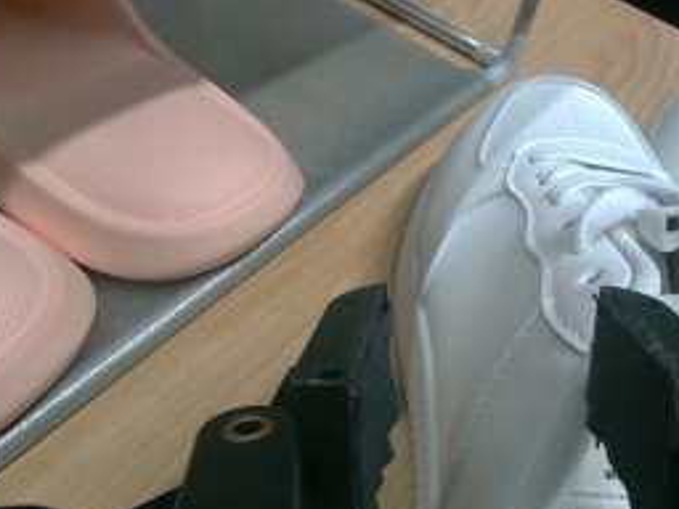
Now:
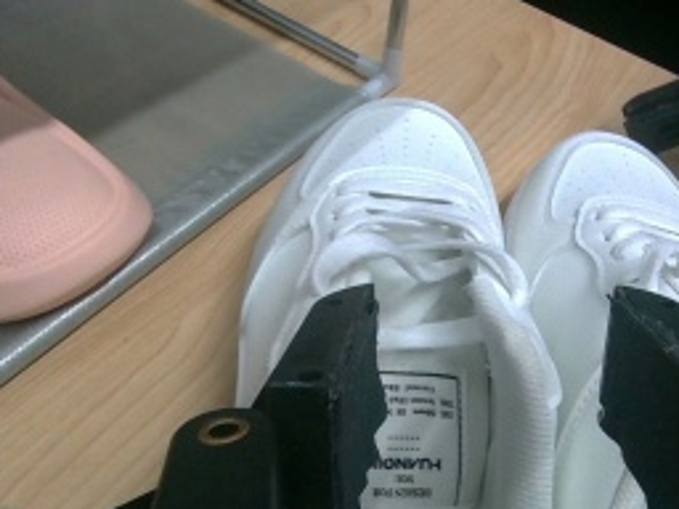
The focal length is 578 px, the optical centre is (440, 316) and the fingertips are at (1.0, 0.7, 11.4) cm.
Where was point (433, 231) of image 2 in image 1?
[653, 201]
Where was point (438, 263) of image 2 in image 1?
[668, 235]
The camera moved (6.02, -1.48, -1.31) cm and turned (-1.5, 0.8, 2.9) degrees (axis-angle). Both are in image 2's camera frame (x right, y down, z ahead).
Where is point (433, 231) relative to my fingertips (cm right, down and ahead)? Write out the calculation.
Match in image 1: (653, 201)
Lens distortion: small
Corrected for the turn = (653, 201) rotated by (1.5, -0.8, -2.9) degrees = (639, 175)
Disparity in x = 639 - 433 = 206 px
Pixels from centre = 639 - 440 = 199 px
Depth = (focal length × move right - pixels from centre × move ahead) / disparity = (578 × 6.02 - 199 × (-1.31)) / 206 = (3479.56 - (-260.69)) / 206 = 3740.25 / 206 = 18.2 cm
Right of the camera = (x - centre x) × depth / focal length = (433 - 440) × 18.2 / 578 = -0.2 cm
Down from the camera = (y - centre y) × depth / focal length = (231 - 316) × 18.2 / 578 = -2.7 cm
Offset = (right, down, depth) - fingertips = (-0.2, -2.7, 18.2) - (1.0, 0.7, 11.4) = (-1.2, -3.4, 6.8) cm
Between the fingers? no
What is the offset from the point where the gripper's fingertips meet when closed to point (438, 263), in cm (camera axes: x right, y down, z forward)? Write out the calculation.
Match in image 1: (668, 235)
Lens distortion: small
Corrected for the turn = (668, 235) rotated by (1.5, -0.8, -2.9) degrees = (655, 209)
Disparity in x = 655 - 438 = 217 px
Pixels from centre = 655 - 440 = 215 px
Depth = (focal length × move right - pixels from centre × move ahead) / disparity = (578 × 6.02 - 215 × (-1.31)) / 217 = (3479.56 - (-281.65)) / 217 = 3761.21 / 217 = 17.3 cm
Right of the camera = (x - centre x) × depth / focal length = (438 - 440) × 17.3 / 578 = -0.1 cm
Down from the camera = (y - centre y) × depth / focal length = (263 - 316) × 17.3 / 578 = -1.6 cm
Offset = (right, down, depth) - fingertips = (-0.1, -1.6, 17.3) - (1.0, 0.7, 11.4) = (-1.1, -2.3, 5.9) cm
Between the fingers? no
